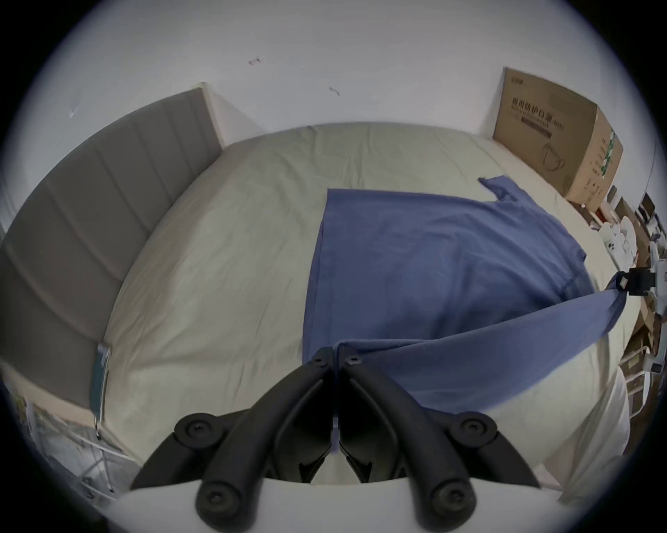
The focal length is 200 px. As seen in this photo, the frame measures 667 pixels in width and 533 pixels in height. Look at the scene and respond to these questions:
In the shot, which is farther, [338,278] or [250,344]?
[338,278]

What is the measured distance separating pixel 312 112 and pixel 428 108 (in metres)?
0.573

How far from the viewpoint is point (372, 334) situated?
0.204m

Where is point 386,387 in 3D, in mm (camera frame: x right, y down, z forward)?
(21, 48, 68)

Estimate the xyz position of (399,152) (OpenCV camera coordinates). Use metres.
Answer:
(0.194, -0.341, 0.500)

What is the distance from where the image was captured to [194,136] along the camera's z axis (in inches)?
21.23

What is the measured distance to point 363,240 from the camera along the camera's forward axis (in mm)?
287

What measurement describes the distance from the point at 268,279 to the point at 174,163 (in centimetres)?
61.3

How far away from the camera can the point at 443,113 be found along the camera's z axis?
27.40 inches

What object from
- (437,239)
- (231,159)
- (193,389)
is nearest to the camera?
(193,389)

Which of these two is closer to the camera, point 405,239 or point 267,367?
point 267,367

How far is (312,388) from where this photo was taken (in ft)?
0.239

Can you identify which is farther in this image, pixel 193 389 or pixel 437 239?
pixel 437 239

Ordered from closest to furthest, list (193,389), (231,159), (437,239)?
(193,389) → (437,239) → (231,159)

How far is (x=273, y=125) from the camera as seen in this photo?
76.3 centimetres

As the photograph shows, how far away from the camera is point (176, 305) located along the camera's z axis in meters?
0.250

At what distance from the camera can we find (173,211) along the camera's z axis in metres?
0.446

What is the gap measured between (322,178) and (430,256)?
0.969ft

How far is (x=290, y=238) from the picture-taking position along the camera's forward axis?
30.8 centimetres

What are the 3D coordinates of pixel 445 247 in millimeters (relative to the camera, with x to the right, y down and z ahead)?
(164, -29, 261)

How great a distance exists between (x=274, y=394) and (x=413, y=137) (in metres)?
0.827

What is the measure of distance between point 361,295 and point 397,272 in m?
0.058

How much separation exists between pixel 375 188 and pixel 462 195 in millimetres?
197
